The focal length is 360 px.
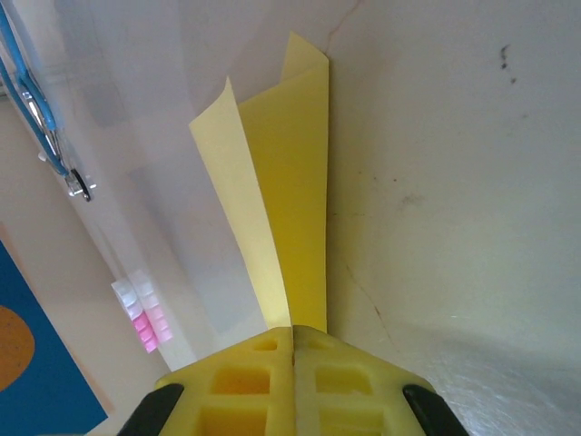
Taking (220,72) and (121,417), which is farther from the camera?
(121,417)

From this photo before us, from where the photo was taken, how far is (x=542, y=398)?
0.272 feet

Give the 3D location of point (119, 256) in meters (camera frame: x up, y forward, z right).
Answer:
(-0.055, 0.506, -0.241)

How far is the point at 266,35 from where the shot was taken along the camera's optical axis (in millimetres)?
97

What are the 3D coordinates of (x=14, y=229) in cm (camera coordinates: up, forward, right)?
(-2.1, 64.3, -50.1)

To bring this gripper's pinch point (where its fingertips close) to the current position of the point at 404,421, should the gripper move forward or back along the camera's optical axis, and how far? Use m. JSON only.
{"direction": "back", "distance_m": 0.040}

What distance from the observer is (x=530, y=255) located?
7.0 cm

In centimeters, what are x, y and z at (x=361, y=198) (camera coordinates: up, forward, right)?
(0.5, 9.8, 2.0)

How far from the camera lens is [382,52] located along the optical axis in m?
0.074

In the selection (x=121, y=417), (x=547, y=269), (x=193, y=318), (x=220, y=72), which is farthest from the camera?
(x=121, y=417)

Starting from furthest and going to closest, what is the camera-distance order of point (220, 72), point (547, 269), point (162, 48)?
point (162, 48) → point (220, 72) → point (547, 269)

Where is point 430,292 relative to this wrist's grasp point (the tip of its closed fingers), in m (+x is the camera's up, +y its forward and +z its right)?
(0.014, 0.000, 0.036)

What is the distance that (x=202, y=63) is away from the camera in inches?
4.97

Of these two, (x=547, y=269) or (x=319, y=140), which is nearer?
(x=547, y=269)

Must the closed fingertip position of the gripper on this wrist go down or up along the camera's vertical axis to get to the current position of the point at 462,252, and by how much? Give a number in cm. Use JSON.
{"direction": "up", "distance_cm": 2.6}

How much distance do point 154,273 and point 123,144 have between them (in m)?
0.165

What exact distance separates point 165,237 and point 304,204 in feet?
0.627

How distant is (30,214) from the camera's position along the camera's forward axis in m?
0.660

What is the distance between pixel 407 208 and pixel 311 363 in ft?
0.142

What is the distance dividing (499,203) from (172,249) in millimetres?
240

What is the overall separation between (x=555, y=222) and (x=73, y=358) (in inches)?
30.16

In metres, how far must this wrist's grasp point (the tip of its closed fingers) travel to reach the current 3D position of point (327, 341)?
0.016

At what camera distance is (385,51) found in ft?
0.242

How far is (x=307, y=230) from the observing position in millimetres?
112

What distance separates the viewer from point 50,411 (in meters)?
0.607

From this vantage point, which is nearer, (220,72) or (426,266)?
(426,266)

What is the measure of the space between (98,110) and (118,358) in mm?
574
